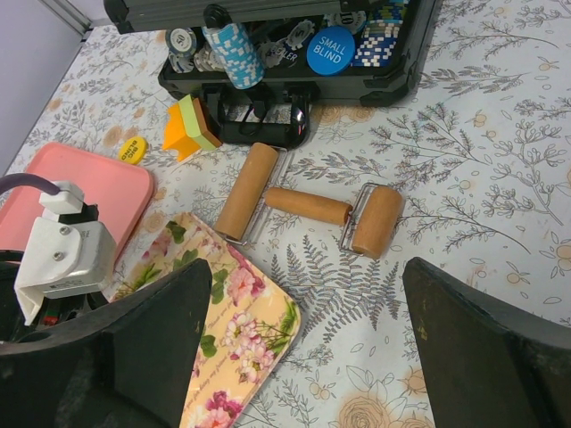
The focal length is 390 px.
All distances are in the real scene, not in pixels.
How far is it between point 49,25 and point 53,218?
774 millimetres

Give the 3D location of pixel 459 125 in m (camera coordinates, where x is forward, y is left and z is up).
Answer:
(0.354, -0.165, 0.084)

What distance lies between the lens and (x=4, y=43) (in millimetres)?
773

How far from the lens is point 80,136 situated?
65.4 centimetres

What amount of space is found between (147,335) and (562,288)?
0.958ft

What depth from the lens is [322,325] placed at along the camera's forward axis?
1.112 ft

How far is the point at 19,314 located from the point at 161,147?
26.8 cm

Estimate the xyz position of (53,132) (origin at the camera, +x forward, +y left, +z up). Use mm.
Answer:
(703, 409, 144)

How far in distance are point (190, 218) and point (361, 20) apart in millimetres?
281

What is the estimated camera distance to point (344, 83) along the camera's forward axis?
14.86 inches

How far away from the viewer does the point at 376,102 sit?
386 millimetres

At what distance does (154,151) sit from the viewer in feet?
1.80

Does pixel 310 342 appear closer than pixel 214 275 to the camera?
Yes

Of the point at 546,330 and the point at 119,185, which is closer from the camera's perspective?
the point at 546,330

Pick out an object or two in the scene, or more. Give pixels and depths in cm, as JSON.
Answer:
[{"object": "wooden roller", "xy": [310, 205], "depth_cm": 36.4}]

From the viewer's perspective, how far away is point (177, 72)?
51.0 cm

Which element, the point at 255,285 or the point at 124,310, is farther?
the point at 255,285

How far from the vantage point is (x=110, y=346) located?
0.08 meters
